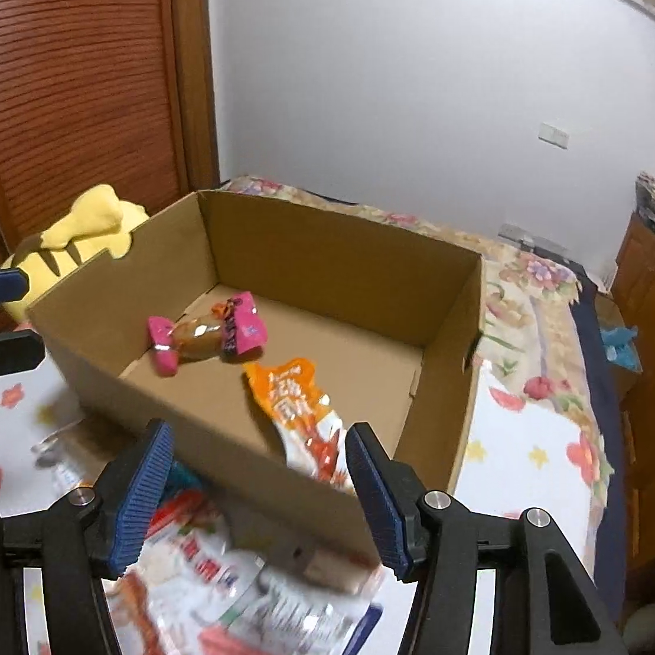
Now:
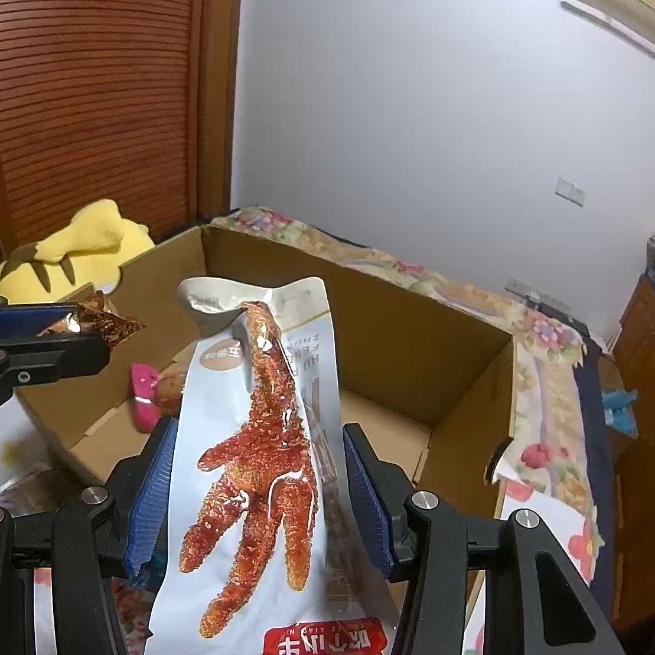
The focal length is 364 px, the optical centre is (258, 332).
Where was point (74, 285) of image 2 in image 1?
[80, 264]
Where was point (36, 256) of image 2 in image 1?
[43, 244]
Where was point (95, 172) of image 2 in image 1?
[86, 162]
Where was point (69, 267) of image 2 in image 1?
[74, 251]
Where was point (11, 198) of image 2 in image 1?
[9, 196]
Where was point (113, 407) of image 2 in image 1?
[135, 359]
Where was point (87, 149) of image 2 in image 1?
[76, 141]
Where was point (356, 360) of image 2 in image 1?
[347, 295]
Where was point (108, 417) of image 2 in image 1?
[132, 368]
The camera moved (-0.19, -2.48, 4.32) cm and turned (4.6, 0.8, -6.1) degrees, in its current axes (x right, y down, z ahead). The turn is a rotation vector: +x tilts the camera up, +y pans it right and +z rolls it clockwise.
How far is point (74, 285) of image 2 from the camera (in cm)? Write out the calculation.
Same point in image 1: (80, 264)
Lens distortion: too large to triangulate
Depth by eye ~ 64.0 cm
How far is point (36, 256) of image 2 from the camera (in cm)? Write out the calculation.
Same point in image 1: (43, 244)
Lens distortion: too large to triangulate
Depth by eye ~ 59.4 cm
